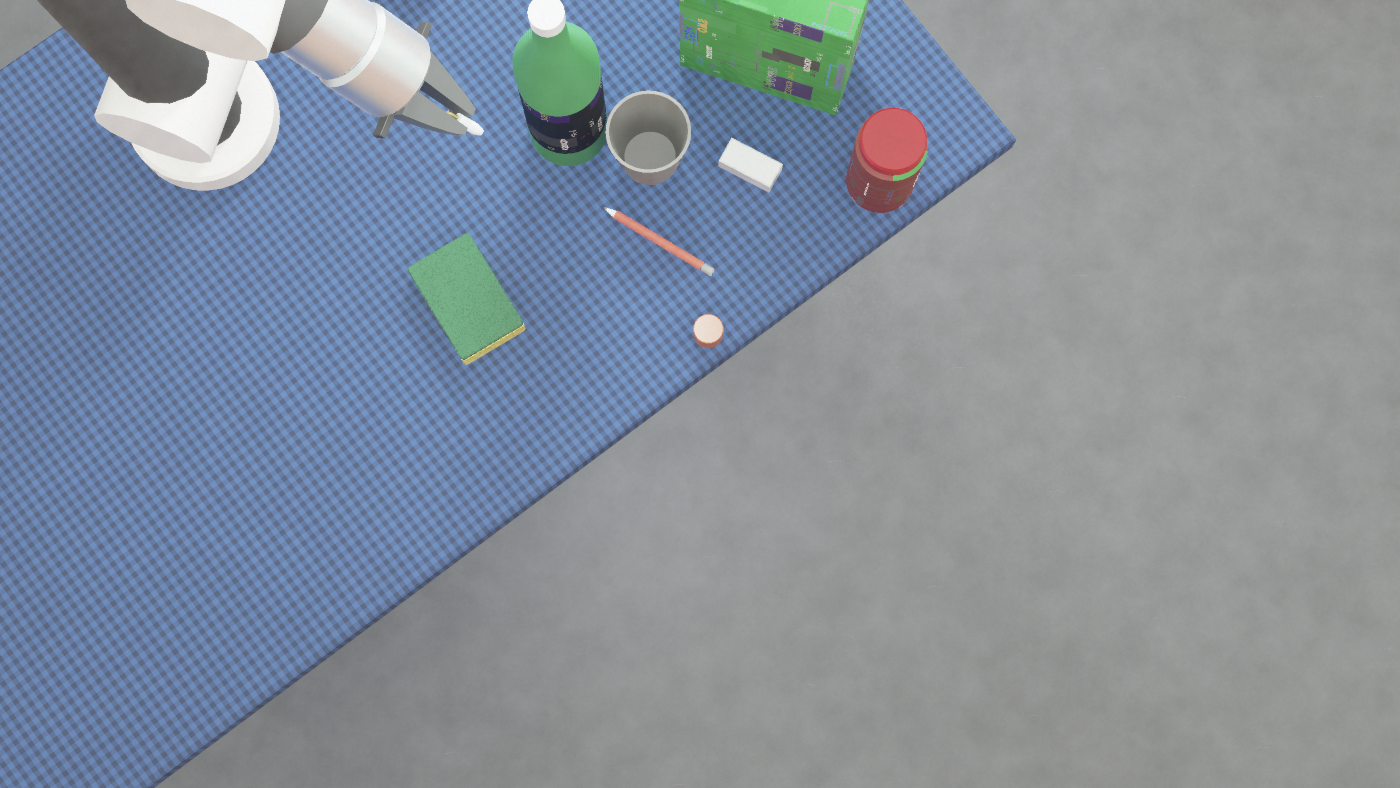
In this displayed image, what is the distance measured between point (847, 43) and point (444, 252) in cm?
42.9

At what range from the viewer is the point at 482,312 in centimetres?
179.1

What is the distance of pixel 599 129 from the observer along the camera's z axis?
5.887 feet

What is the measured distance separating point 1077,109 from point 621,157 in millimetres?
1116

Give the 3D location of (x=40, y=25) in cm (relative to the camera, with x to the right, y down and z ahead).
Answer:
(-94.9, -53.0, 274.9)

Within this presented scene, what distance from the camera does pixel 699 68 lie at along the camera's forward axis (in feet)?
6.087

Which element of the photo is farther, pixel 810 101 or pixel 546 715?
pixel 546 715

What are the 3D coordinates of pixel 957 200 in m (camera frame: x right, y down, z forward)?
(0.365, -0.275, 2.710)

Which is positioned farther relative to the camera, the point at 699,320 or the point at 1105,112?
the point at 1105,112

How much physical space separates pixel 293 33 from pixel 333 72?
0.055 m

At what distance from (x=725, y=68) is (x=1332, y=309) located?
123.1 centimetres

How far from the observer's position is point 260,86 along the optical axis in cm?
182.3

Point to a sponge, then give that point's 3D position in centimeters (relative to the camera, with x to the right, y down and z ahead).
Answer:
(466, 298), at (-21.9, -9.0, 179.3)

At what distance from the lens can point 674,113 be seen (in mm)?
1793

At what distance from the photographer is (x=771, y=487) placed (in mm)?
2636

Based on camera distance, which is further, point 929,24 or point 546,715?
point 929,24

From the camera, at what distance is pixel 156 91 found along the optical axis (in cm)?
165.1

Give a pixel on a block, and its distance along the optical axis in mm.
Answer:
[750, 165], 1827 mm

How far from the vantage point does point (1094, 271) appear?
8.835 feet
